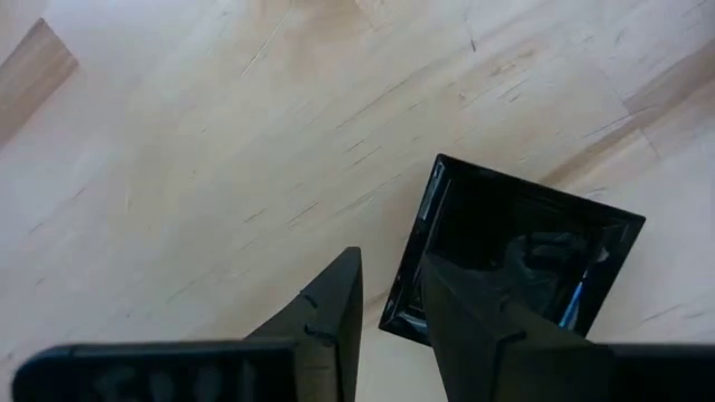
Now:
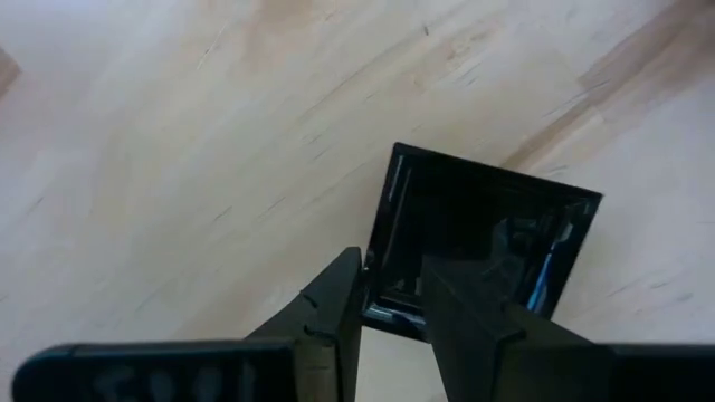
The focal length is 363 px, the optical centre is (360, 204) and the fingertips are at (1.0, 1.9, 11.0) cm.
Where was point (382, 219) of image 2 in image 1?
[418, 229]
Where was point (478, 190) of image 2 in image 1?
[518, 205]
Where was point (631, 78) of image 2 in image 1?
[678, 105]
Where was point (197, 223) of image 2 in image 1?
[229, 224]
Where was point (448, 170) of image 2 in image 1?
[488, 183]
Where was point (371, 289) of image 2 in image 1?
[401, 298]
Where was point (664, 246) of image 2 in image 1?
[706, 274]
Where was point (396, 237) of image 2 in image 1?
[430, 247]
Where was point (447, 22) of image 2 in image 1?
[495, 39]
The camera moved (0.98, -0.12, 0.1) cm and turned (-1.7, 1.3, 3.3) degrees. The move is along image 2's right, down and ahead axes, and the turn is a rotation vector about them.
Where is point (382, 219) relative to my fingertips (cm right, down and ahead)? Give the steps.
Same point in image 1: (418, 229)
Lens distortion: small
Corrected for the turn = (418, 229) rotated by (1.7, -1.3, -3.3) degrees = (411, 215)
Parallax in x = 411 − 382 = 29 px
Pixels from centre = 411 − 360 = 51 px
Depth = (focal length × move right − pixels from centre × move ahead) / parallax = (363 × 0.98 − 51 × 0.1) / 29 = (355.74 − 5.1) / 29 = 350.64 / 29 = 12.1 cm
Right of the camera = (x − centre x) × depth / focal length = (382 − 360) × 12.1 / 363 = 0.7 cm
Down from the camera = (y − centre y) × depth / focal length = (219 − 204) × 12.1 / 363 = 0.5 cm
Offset = (right, down, depth) − fingertips = (0.7, 0.5, 12.1) − (1.0, 1.9, 11.0) = (-0.3, -1.4, 1.1) cm
Between the fingers? no
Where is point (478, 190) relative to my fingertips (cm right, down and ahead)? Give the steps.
Same point in image 1: (518, 205)
Lens distortion: small
Corrected for the turn = (518, 205) rotated by (1.7, -1.3, -3.3) degrees = (508, 185)
Parallax in x = 508 − 478 = 30 px
Pixels from centre = 508 − 360 = 148 px
Depth = (focal length × move right − pixels from centre × move ahead) / parallax = (363 × 0.98 − 148 × 0.1) / 30 = (355.74 − 14.8) / 30 = 340.94 / 30 = 11.4 cm
Right of the camera = (x − centre x) × depth / focal length = (478 − 360) × 11.4 / 363 = 3.7 cm
Down from the camera = (y − centre y) × depth / focal length = (190 − 204) × 11.4 / 363 = -0.4 cm
Offset = (right, down, depth) − fingertips = (3.7, -0.4, 11.4) − (1.0, 1.9, 11.0) = (2.7, -2.3, 0.4) cm
Between the fingers? no
